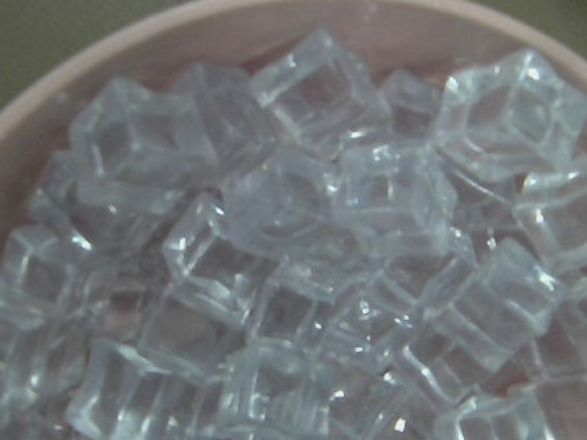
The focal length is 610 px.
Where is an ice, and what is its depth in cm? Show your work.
Location: (509, 120)
Edges: (500, 61), (522, 171)
Apparent size = sqrt((522 - 500)^2 + (171 - 61)^2) = 112 px
True size: about 2.7 cm
Depth = focal length * true size / apparent size = 610 * 2.7 / 112 = 14.7 cm
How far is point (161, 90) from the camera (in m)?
0.138
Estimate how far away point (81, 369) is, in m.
0.160
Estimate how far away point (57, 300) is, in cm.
14.5
